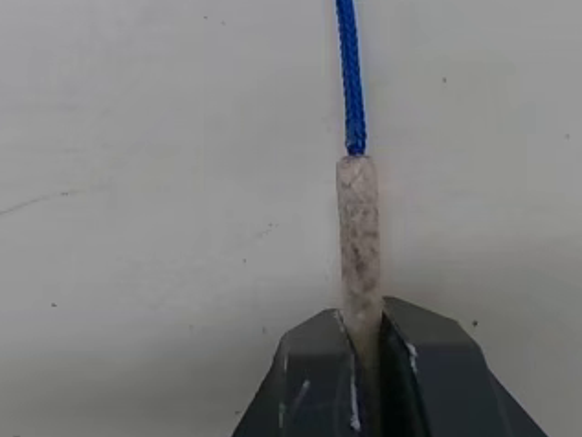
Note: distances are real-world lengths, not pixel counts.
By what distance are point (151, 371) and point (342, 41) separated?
55mm

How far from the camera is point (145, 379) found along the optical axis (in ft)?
0.335

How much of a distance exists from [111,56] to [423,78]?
0.148ft

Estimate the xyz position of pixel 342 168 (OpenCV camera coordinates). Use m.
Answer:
(0.007, -0.007, 0.104)

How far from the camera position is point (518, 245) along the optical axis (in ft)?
0.339

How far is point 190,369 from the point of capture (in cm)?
10.2

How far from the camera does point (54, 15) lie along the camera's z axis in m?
0.107

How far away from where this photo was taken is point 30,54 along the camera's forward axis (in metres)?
0.107

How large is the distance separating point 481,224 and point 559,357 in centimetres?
2.2

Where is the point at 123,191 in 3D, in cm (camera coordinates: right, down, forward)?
(-2.4, -0.4, 10.5)

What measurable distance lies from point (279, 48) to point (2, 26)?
0.041 m

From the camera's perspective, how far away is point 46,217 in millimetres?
105

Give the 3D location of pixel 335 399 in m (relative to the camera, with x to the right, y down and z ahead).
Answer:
(0.004, 0.018, 0.072)

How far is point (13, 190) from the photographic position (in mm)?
105

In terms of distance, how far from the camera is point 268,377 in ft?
0.254

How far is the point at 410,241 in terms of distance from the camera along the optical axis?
0.336ft

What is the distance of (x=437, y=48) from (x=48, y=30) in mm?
57
